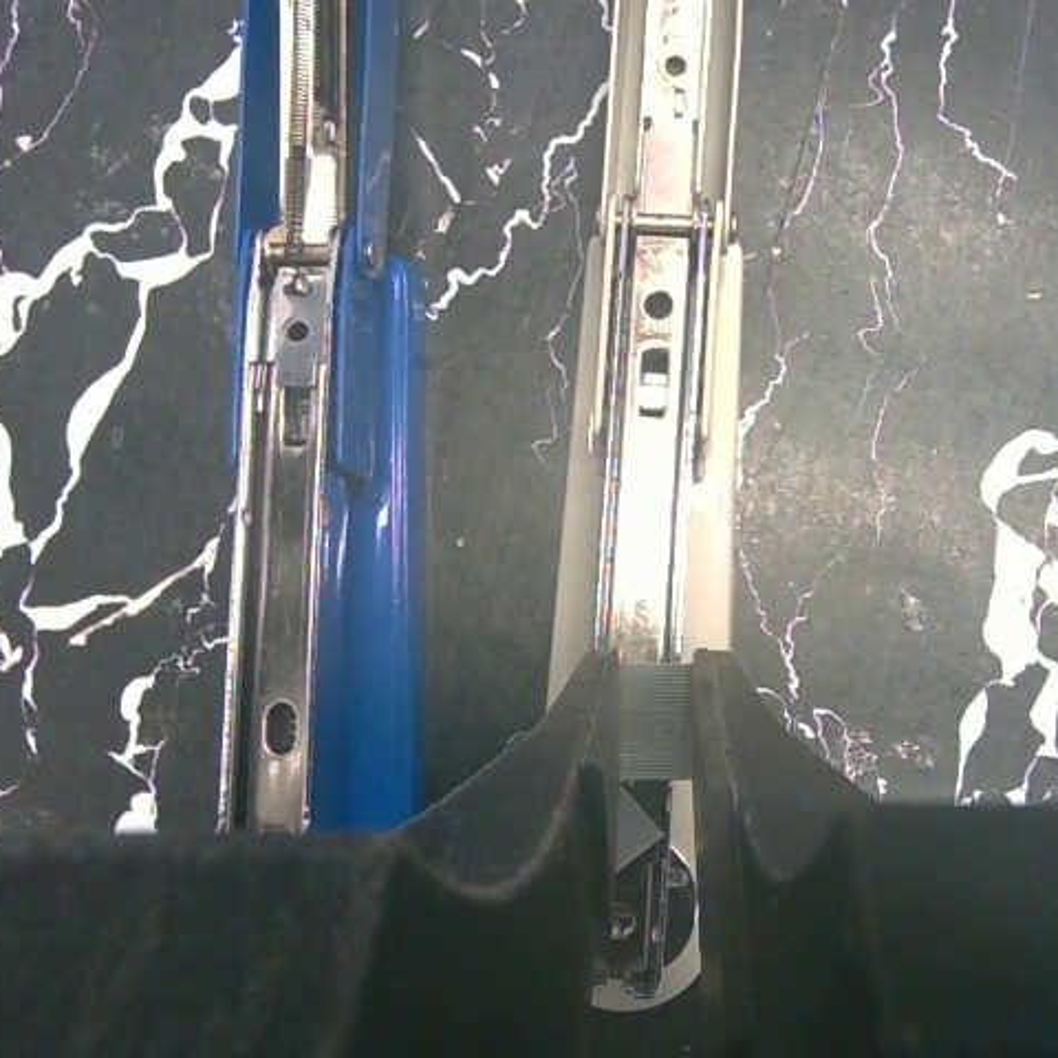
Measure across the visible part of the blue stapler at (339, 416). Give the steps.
Physical span: about 3.5 cm
Endpoints: (234, 416), (422, 416)
Apparent span = 422 - 234 = 188 px
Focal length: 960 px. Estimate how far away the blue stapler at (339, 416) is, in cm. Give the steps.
Depth = focal length * physical span / apparent span = 960 * 3.5 / 188 = 17.9 cm
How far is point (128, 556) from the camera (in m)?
0.196
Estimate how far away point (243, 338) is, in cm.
17.2
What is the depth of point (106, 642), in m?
0.195
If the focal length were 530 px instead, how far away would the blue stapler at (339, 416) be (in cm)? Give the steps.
Depth = focal length * physical span / apparent span = 530 * 3.5 / 188 = 9.9 cm
